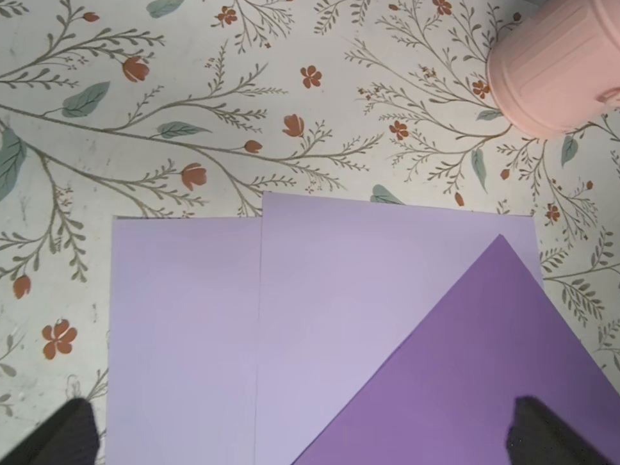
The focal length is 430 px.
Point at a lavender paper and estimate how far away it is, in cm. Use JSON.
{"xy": [183, 357], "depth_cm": 23.4}
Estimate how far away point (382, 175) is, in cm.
30.5
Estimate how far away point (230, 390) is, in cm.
23.6
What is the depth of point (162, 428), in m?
0.222
